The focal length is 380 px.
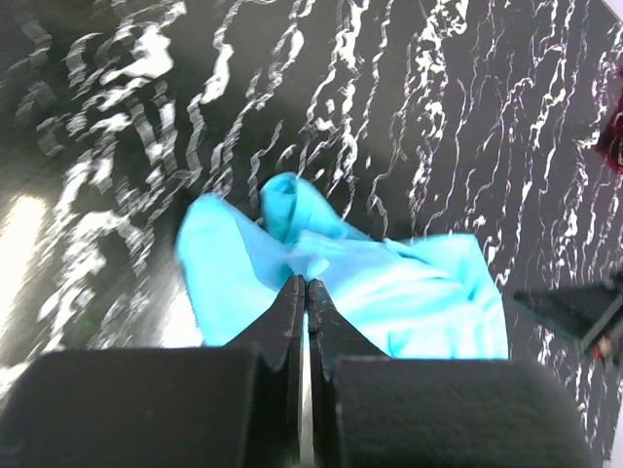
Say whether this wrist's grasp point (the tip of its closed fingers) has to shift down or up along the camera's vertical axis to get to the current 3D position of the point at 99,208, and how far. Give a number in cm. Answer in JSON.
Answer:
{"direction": "up", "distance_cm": 4.2}

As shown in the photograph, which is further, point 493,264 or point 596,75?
point 596,75

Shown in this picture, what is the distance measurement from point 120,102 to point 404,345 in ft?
1.098

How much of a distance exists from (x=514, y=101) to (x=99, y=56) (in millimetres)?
484

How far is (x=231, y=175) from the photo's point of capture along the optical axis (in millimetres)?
332

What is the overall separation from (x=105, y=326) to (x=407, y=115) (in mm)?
357

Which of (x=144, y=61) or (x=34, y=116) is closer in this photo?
(x=34, y=116)

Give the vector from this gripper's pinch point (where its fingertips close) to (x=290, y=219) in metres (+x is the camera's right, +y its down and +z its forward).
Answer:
(-0.018, -0.035, 0.194)

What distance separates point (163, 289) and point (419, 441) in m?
0.310

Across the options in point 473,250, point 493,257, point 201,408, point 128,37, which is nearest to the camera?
point 201,408

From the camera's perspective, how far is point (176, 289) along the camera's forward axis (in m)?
0.315

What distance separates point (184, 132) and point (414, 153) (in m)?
0.247

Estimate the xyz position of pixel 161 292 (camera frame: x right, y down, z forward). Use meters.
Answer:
(-0.124, 0.045, 0.310)

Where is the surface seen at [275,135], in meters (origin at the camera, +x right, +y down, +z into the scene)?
(-0.034, -0.094, 0.350)

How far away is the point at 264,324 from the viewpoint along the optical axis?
0.307 ft

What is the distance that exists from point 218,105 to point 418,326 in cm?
28.6

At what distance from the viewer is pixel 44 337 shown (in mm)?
274

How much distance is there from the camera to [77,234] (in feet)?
0.921

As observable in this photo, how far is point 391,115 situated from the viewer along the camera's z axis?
0.409 meters

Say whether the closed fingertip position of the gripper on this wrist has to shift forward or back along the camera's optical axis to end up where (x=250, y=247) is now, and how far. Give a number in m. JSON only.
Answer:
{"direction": "forward", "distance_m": 0.172}

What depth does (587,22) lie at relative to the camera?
0.571 m

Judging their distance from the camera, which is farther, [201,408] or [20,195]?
[20,195]

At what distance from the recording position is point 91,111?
281 millimetres

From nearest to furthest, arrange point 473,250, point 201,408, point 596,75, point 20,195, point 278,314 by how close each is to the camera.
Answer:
point 201,408 → point 278,314 → point 20,195 → point 473,250 → point 596,75

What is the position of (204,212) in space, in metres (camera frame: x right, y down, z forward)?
(-0.088, -0.021, 0.310)

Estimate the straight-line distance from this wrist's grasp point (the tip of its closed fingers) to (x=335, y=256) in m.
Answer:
0.194

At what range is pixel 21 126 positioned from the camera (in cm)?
26.3
